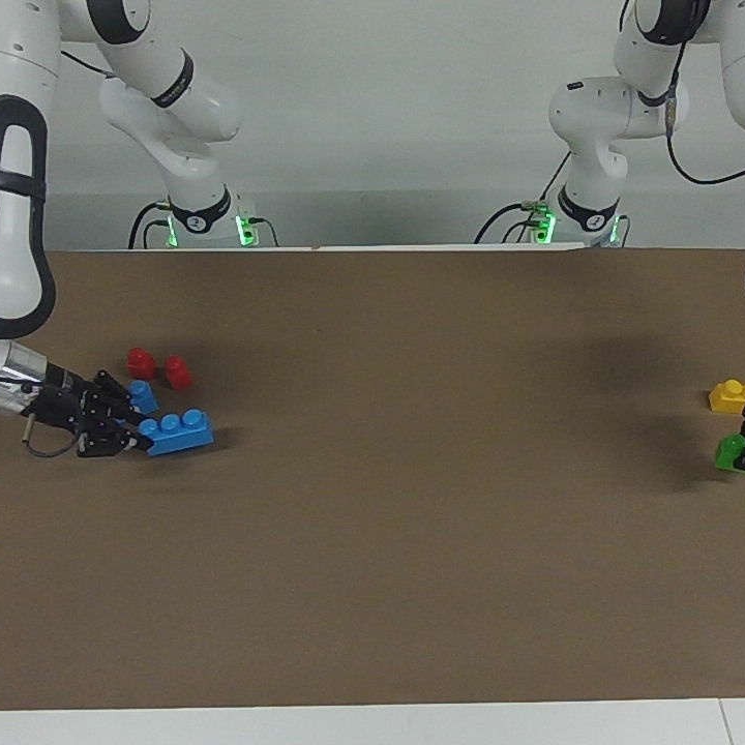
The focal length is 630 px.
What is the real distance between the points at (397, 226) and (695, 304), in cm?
107.0
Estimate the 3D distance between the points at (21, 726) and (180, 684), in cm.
18.7
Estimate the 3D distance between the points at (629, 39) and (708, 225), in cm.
123.1
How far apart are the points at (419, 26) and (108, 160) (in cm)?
92.8
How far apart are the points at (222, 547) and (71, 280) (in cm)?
61.9
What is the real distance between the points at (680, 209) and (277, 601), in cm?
176.3
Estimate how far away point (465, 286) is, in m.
1.199
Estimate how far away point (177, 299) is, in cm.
116.7
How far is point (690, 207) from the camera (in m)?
2.006
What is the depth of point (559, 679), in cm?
80.1
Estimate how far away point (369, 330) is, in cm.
113.2
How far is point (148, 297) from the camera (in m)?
1.167
